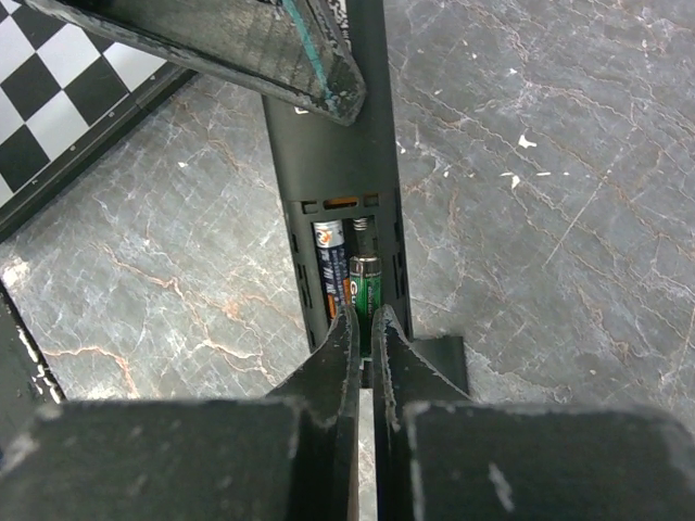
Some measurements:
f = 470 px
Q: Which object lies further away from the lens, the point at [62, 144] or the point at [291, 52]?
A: I'd go with the point at [62, 144].
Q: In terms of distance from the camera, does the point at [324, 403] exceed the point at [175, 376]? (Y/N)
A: N
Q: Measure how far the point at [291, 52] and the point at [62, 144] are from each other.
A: Close to 26.5cm.
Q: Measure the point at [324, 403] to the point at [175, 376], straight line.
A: I get 27.2cm.
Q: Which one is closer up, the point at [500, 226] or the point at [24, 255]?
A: Pretty sure it's the point at [500, 226].
